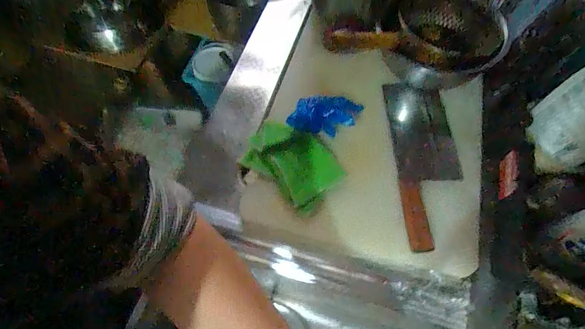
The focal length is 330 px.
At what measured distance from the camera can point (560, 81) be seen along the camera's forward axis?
0.487 m

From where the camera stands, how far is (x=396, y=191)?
20.69 inches

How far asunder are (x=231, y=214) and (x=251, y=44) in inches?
32.63

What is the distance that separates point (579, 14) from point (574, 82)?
99mm

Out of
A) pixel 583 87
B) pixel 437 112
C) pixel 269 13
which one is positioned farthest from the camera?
pixel 269 13

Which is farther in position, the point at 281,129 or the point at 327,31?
the point at 327,31

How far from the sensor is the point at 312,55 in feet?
2.198

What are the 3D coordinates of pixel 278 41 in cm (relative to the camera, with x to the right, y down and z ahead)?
(-4.7, -41.7, 112.7)

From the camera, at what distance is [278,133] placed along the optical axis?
1.833 ft

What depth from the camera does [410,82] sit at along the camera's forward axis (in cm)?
62.6

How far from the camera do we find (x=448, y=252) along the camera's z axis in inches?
19.35

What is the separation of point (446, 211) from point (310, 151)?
0.234m

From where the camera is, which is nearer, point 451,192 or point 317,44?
point 451,192

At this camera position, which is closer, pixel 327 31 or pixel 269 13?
pixel 327 31

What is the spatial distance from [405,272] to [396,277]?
0.015 m

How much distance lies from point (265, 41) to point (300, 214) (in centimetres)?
79.6

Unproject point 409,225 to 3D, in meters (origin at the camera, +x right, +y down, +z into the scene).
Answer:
(0.179, 0.094, 0.508)

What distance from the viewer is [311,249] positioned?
20.07 inches

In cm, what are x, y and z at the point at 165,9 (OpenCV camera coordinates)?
(-16.7, -20.4, 43.7)

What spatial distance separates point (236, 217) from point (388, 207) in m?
0.241

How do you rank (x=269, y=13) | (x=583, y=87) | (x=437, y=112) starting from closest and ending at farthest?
1. (x=583, y=87)
2. (x=437, y=112)
3. (x=269, y=13)

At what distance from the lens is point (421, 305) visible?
1.575 ft

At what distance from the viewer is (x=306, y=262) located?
0.508 m
